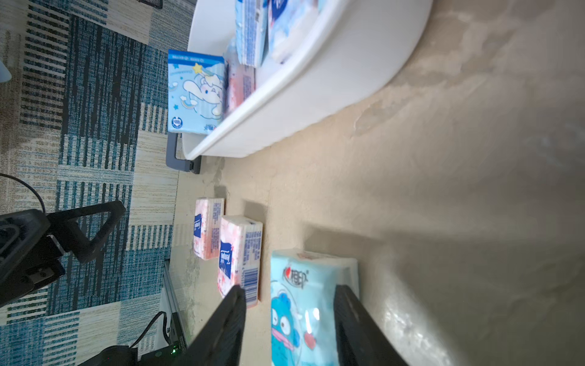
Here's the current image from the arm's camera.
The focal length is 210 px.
Q: Could you tell me whether the cartoon-printed blue packet at (x=196, y=71) would fit into a gap 20 mm wide?
A: No
